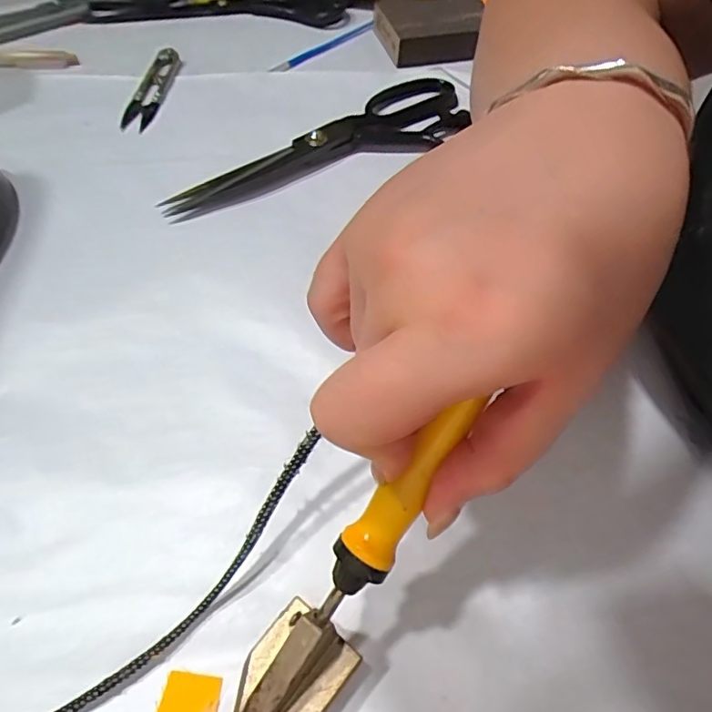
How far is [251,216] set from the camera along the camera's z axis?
35.2 cm

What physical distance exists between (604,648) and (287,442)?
164 mm

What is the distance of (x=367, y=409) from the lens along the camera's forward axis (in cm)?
13.3

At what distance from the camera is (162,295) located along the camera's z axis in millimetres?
307

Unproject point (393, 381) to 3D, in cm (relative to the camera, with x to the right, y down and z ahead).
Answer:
(0.9, 0.6, 13.0)

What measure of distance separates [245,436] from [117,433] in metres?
0.063

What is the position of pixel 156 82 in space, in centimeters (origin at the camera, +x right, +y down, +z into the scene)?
(-16.4, -22.5, 43.0)

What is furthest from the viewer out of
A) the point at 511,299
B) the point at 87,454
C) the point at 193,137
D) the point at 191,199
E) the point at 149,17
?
the point at 149,17

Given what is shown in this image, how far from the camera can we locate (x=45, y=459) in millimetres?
251

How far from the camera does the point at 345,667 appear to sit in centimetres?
19.5

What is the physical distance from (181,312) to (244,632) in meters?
0.173

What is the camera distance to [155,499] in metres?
0.242

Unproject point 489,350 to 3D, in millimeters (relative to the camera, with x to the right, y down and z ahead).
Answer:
(32, -1, 124)

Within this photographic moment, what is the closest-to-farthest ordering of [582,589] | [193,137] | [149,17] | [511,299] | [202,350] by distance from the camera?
[511,299] < [582,589] < [202,350] < [193,137] < [149,17]

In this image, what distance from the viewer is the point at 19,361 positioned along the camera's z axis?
0.281m

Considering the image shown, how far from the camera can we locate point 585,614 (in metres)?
0.224

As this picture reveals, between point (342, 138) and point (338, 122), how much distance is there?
0.063 feet

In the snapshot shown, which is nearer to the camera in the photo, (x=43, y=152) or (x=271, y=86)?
(x=43, y=152)

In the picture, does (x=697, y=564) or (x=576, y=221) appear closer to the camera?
(x=576, y=221)

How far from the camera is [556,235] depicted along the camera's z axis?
5.17 inches

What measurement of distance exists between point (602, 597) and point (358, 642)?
107 mm

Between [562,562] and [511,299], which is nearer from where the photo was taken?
[511,299]

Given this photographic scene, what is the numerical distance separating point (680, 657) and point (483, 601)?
83 millimetres
